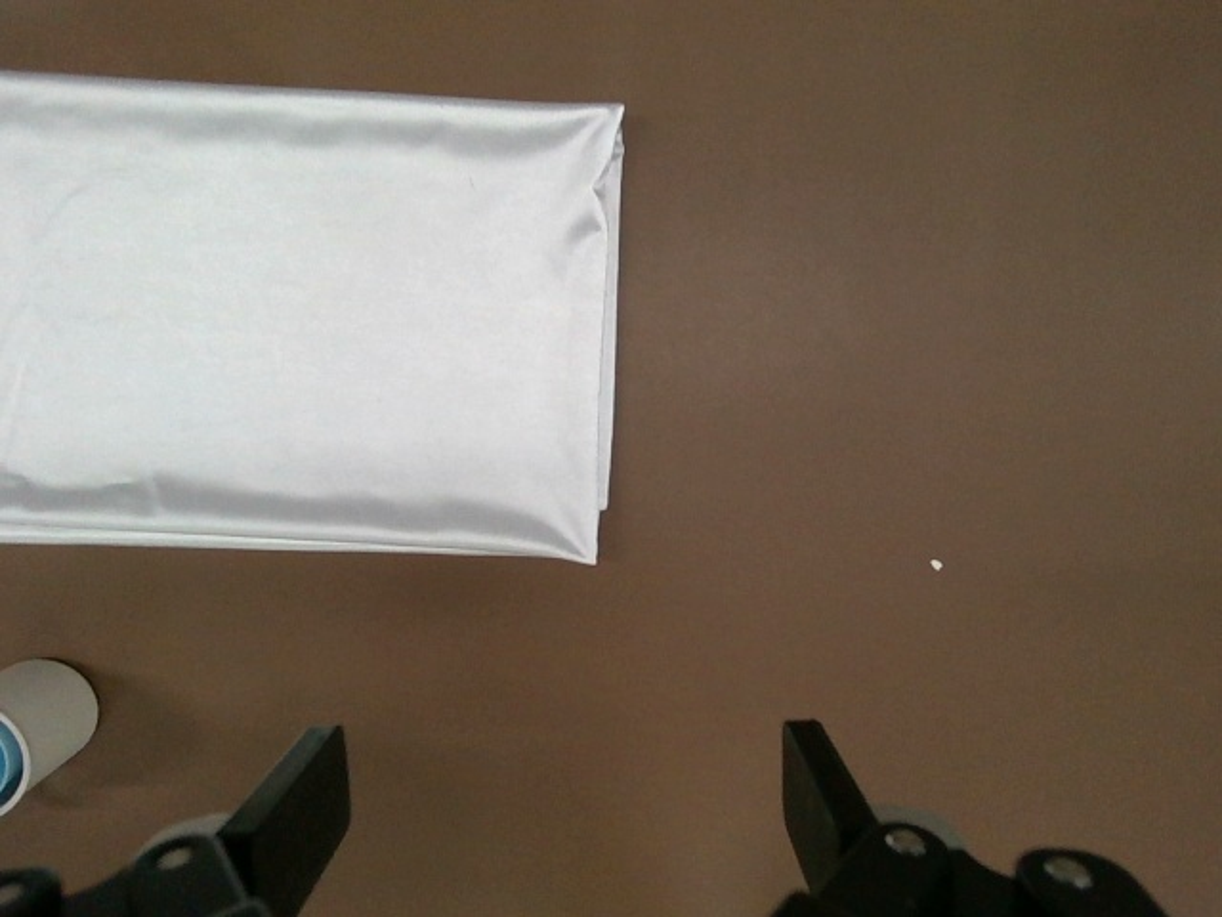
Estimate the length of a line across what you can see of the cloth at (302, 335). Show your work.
Actual span ≈ 34.7 cm
Opposite edges: (295, 548), (312, 91)
Span in the image = √((312 − 295)² + (548 − 91)²) = 457 px
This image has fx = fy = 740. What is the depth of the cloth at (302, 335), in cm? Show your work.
Distance = focal length × actual span ÷ span in the image = 740 × 34.7 ÷ 457 = 56.2 cm
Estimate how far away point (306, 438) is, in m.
0.576
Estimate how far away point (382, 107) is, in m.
0.548
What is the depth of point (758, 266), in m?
0.580
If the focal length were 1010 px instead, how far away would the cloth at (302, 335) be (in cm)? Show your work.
Distance = focal length × actual span ÷ span in the image = 1010 × 34.7 ÷ 457 = 76.7 cm
